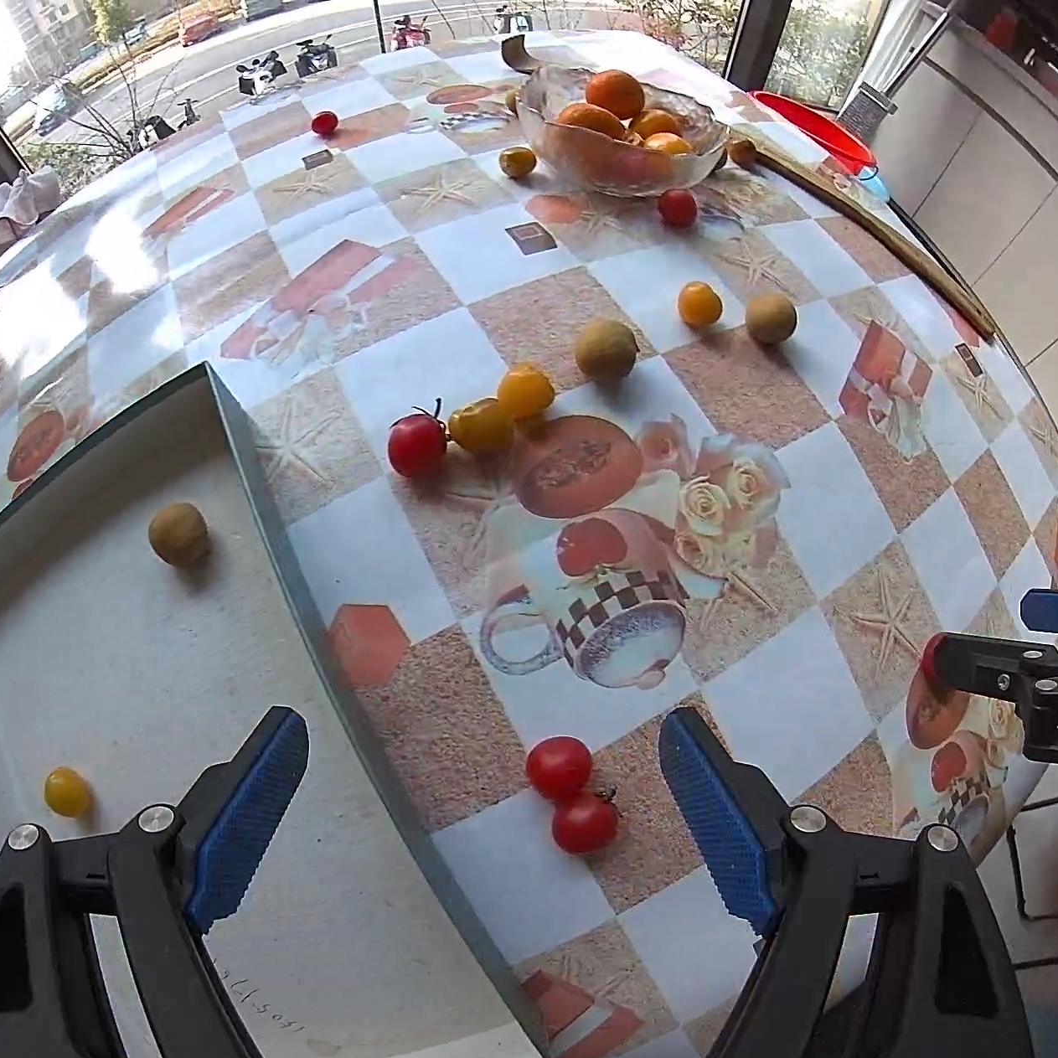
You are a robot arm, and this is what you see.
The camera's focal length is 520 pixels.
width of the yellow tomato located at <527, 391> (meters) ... 0.020
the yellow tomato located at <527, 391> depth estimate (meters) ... 0.188
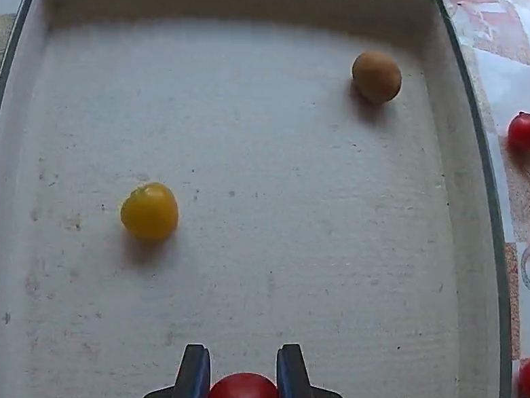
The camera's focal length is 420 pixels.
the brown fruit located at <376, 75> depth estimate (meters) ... 0.178
